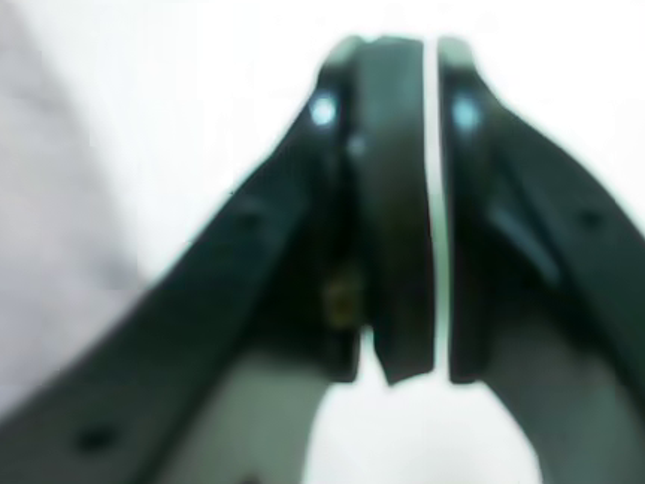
**Looking at this photo, what's the depth of the point at (x=160, y=318)? In centimetres, please.**
7.5 cm.

**What distance is the point at (x=260, y=466) from the camera at? In centimetres, please.**
8.3 cm.

**Report the depth value at the point at (x=99, y=72). In centimetres, please.**
19.7 cm.

